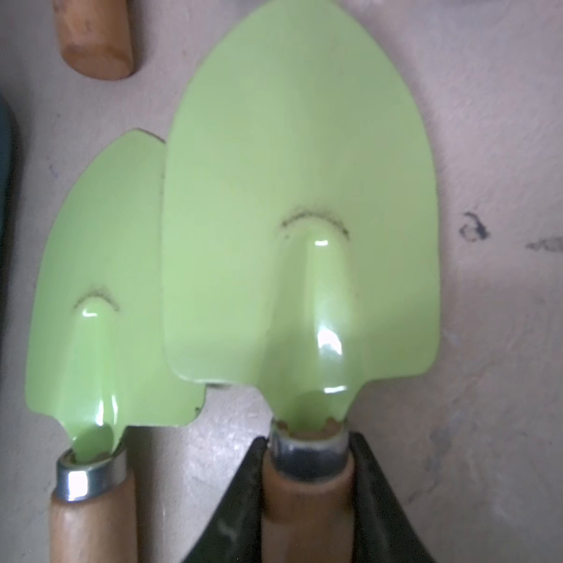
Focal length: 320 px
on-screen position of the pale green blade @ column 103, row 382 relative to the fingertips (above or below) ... Above.
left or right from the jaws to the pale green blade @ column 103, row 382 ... Left.
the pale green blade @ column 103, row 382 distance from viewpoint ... 10cm.
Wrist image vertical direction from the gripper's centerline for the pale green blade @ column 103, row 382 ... Up.
